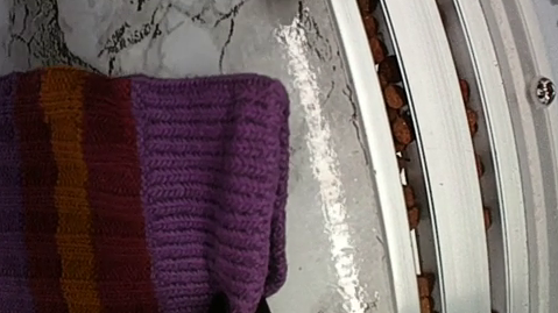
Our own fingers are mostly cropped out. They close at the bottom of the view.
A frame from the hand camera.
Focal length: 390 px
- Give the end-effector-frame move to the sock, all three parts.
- From the current fingertip position, the sock is reached by moving 47 mm to the left, 23 mm up and 9 mm forward.
